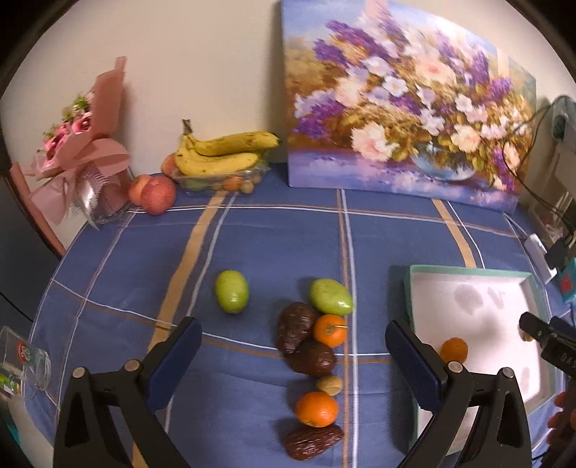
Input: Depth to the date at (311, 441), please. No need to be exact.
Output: 140 millimetres
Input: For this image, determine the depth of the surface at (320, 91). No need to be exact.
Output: 288 millimetres
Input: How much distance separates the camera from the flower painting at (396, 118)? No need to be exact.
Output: 297 millimetres
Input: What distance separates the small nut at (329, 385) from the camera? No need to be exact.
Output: 179 millimetres
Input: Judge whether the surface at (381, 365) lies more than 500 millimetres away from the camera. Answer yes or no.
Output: no
